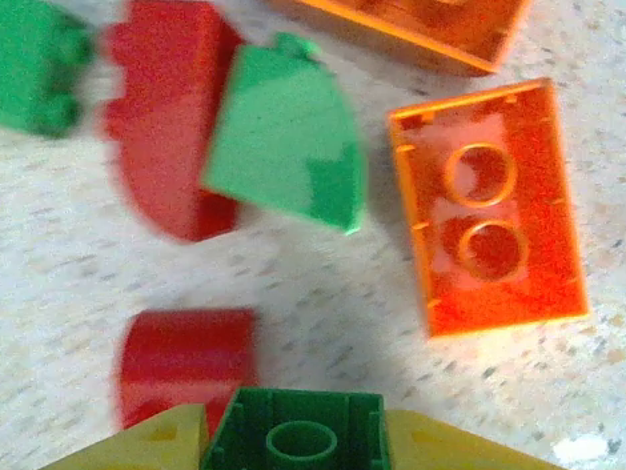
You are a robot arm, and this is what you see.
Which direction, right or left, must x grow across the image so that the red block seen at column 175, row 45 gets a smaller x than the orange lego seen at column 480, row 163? Right
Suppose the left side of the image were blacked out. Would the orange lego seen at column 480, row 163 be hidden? No
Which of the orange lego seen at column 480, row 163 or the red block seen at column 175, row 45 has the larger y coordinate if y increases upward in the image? The red block
